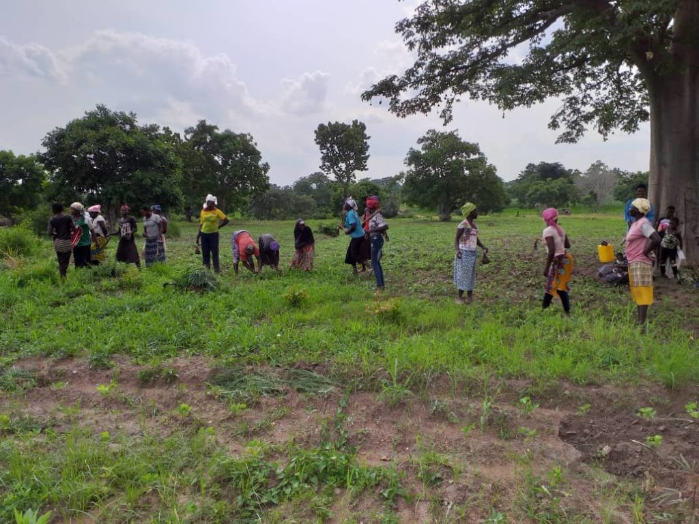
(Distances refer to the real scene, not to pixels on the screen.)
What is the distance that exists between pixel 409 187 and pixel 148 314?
29493 mm

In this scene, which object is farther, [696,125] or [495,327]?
[696,125]

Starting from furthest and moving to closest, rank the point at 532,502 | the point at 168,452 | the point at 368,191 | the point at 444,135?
the point at 368,191
the point at 444,135
the point at 168,452
the point at 532,502

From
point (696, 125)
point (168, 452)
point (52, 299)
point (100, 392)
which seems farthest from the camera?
point (696, 125)

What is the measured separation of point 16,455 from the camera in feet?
8.96

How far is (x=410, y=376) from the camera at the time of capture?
12.5 ft

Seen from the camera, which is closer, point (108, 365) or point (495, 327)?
point (108, 365)

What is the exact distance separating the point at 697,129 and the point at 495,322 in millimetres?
6320

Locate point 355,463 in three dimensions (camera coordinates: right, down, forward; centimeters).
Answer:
(4, 123, 274)

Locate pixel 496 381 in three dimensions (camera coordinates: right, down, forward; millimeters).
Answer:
(1262, 1022, 3848)

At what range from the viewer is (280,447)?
2.92 m

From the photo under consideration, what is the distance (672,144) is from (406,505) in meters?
9.08

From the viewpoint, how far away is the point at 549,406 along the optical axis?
3529mm

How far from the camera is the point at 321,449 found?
2842mm

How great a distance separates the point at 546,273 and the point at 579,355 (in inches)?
66.4

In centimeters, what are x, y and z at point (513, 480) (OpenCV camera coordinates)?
(96, 127, 261)

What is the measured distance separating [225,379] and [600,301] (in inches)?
221

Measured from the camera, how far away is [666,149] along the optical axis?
8570 millimetres

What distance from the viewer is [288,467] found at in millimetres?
2660

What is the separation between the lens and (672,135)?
8453mm

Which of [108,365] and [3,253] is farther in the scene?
[3,253]

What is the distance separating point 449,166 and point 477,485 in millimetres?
31608

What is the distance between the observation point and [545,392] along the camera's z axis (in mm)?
3691
